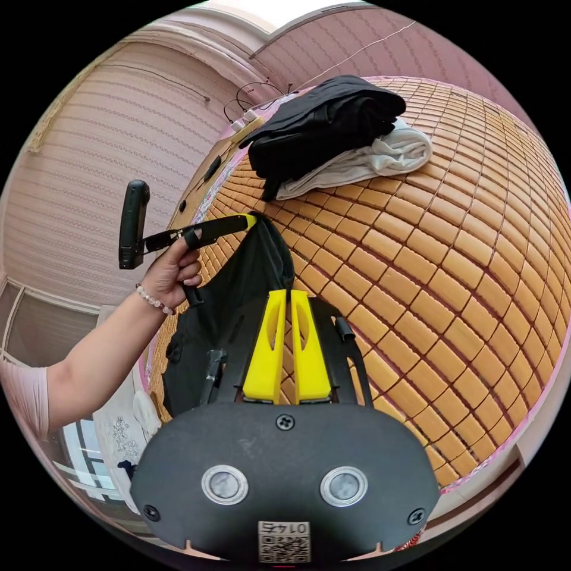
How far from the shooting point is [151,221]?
1316 millimetres

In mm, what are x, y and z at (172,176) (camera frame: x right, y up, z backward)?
(-1107, 1119, -1186)

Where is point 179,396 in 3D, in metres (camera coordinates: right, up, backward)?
(-0.357, -0.359, -0.434)

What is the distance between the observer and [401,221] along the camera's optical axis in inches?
5.95

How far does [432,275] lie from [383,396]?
13.0 cm

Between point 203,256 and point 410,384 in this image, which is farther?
point 203,256

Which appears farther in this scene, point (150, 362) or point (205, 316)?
point (150, 362)

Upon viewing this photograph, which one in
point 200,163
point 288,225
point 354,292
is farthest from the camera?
point 200,163

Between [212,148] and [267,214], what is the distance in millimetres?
1615

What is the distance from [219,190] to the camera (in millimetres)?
550

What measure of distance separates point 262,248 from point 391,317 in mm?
215

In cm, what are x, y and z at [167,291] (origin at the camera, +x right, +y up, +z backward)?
(-17.7, 0.0, -21.6)

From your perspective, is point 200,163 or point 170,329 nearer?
point 170,329

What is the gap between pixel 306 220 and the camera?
9.58 inches

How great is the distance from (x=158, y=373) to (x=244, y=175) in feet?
3.370

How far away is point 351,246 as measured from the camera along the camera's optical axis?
189mm

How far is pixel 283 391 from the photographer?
207 mm

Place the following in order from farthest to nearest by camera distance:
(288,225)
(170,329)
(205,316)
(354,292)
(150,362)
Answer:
(150,362), (170,329), (205,316), (288,225), (354,292)

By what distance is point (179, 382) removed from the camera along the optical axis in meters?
0.445

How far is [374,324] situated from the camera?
15.7 centimetres

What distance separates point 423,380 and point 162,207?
205.2cm

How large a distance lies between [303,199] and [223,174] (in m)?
0.595

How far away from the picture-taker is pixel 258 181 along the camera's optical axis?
36.7 cm
